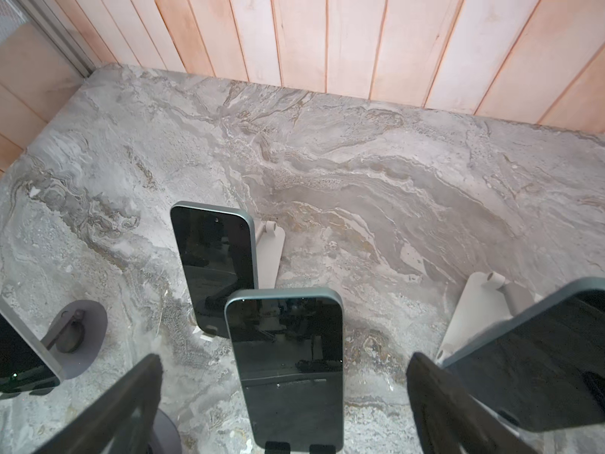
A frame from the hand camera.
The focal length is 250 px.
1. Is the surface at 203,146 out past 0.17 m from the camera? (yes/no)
yes
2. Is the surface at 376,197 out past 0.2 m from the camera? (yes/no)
yes
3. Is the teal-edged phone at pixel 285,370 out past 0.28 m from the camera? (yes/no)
no
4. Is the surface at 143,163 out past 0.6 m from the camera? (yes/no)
no
